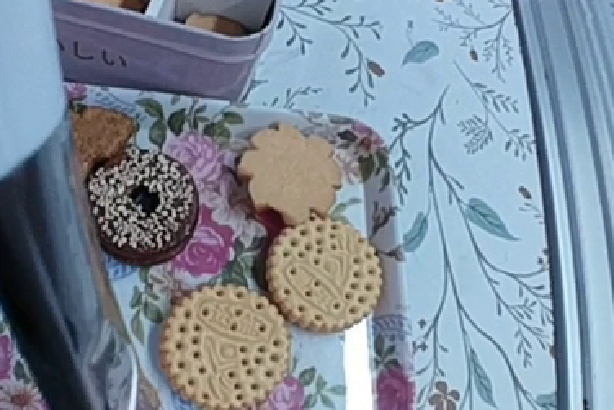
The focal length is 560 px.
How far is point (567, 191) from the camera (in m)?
0.30
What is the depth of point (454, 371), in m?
0.23
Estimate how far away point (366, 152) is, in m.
0.25
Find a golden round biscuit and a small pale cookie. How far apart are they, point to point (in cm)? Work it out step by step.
Golden round biscuit: at (324, 270), depth ~ 21.7 cm
Small pale cookie: at (226, 353), depth ~ 19.0 cm
Difference in the image plane ~ 4.4 cm
Depth difference = 21.7 - 19.0 = 2.7 cm
Straight-line distance = sqrt(difference in the image plane**2 + depth difference**2) = sqrt(4.4**2 + 2.7**2) = 5.2 cm
